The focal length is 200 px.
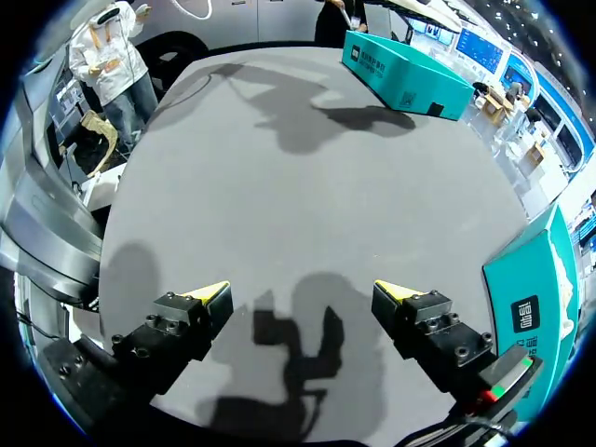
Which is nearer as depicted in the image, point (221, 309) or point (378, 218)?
point (221, 309)

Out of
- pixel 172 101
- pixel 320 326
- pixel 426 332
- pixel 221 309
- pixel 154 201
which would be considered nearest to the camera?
pixel 426 332

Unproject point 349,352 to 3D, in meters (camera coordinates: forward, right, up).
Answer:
(0.169, 0.050, -0.148)

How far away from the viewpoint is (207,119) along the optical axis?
0.35 meters

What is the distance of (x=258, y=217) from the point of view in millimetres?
243

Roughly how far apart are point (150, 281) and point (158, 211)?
0.343 feet

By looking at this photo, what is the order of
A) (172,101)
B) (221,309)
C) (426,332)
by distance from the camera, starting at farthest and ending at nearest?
(172,101) > (221,309) > (426,332)

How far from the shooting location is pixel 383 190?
0.27 metres

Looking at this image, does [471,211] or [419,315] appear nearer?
[419,315]

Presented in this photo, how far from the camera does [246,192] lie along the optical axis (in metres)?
0.26

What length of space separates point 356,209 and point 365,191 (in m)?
0.04

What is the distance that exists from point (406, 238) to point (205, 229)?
263mm

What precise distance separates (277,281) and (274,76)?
0.53m

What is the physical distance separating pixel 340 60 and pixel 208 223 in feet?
2.43

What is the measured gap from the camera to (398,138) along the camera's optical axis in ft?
1.12

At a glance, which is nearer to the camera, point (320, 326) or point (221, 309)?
point (221, 309)

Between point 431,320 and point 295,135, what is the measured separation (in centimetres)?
32.5

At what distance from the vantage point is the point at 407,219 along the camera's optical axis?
25.2 centimetres

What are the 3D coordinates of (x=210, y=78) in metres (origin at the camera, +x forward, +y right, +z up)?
(0.466, -0.289, 0.429)

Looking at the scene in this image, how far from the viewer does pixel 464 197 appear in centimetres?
28.1

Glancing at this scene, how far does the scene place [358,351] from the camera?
0.557 feet

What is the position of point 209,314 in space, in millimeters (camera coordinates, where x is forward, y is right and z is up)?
(75, -43, -46)

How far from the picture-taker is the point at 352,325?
0.606 ft
